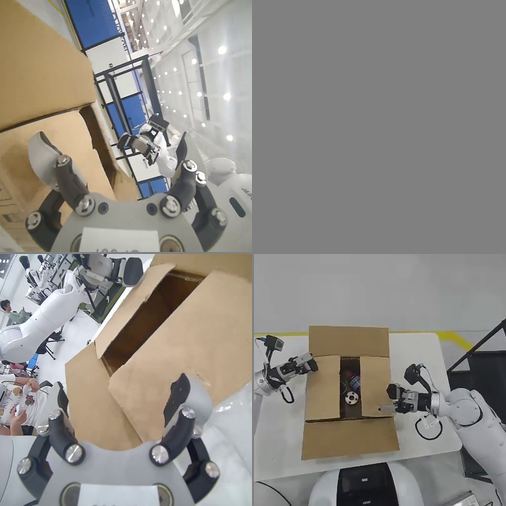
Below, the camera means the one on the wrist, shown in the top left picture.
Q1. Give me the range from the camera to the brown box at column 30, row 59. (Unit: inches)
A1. Approximately 4.6 inches.

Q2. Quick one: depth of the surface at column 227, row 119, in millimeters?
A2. 3982 millimeters.

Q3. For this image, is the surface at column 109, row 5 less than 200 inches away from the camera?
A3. Yep.

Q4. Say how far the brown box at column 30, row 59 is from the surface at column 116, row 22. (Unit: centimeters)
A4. Close to 324.4 centimeters.

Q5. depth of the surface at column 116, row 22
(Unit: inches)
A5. About 97.2 inches.

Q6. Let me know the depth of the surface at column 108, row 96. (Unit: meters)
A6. 3.031 meters, roughly.

